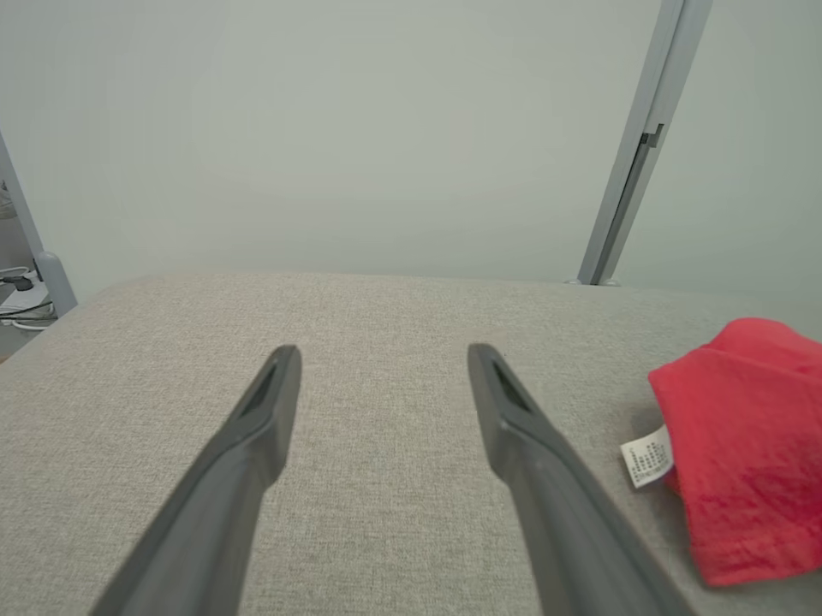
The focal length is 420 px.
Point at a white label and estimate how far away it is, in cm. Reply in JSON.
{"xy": [648, 457], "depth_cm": 23.4}
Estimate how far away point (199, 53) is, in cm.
57.4
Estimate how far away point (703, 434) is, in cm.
19.8
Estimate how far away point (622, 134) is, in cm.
62.5
